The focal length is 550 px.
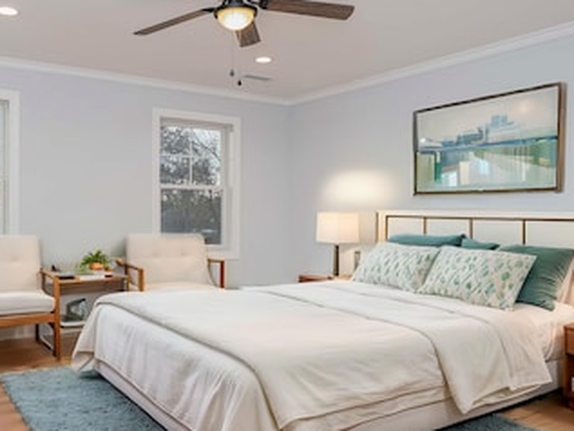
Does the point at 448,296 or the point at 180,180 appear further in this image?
the point at 180,180

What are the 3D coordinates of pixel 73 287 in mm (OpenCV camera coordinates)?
(-1809, 603, 4500)

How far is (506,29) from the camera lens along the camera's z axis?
4091 mm

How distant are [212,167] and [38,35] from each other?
97.7 inches

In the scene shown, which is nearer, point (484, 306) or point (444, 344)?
point (444, 344)

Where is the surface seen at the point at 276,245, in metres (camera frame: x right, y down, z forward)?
(-0.15, 0.34, 6.38)

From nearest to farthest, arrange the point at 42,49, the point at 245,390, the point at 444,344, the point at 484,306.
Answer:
the point at 245,390, the point at 444,344, the point at 484,306, the point at 42,49

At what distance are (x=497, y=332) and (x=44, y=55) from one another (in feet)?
12.9

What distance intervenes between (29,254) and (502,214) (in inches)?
150

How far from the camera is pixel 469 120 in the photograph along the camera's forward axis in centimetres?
463

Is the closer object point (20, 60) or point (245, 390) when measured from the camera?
point (245, 390)

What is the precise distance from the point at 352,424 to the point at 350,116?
3.79 metres

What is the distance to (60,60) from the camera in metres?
4.58

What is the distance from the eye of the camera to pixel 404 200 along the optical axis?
5153mm

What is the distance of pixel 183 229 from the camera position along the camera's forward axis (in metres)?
5.80

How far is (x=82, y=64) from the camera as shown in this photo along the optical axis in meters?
4.71

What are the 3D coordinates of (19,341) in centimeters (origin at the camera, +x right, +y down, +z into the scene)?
(-232, 109, 457)

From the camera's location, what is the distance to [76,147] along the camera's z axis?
493 cm

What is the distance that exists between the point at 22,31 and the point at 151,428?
2871mm

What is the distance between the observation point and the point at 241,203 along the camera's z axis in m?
6.07

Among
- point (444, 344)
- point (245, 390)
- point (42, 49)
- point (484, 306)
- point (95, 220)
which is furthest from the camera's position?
point (95, 220)

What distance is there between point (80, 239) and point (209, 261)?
1.26 m

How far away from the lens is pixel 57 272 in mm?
4617
